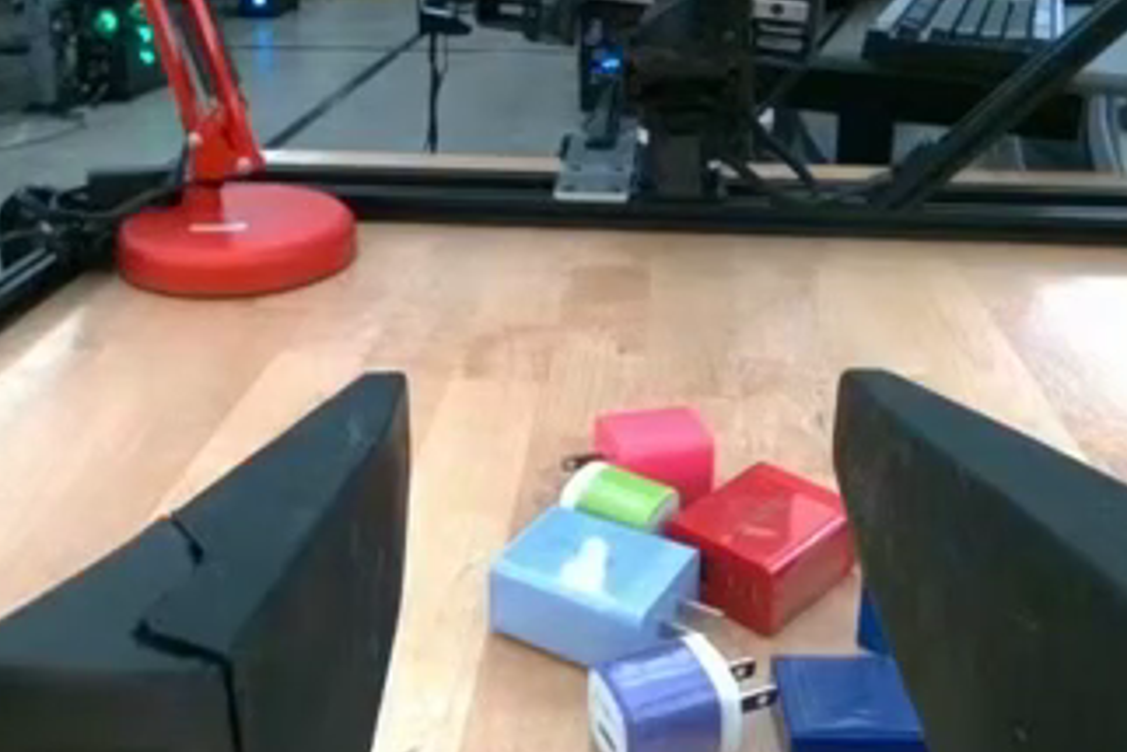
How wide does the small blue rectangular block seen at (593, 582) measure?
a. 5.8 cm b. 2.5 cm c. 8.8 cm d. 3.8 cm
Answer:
a
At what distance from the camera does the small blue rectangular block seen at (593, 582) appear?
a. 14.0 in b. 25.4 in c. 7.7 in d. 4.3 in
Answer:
a
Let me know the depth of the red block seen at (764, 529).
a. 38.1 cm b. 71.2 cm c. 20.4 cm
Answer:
a
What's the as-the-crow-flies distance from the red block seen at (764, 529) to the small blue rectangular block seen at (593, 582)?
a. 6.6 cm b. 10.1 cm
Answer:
a
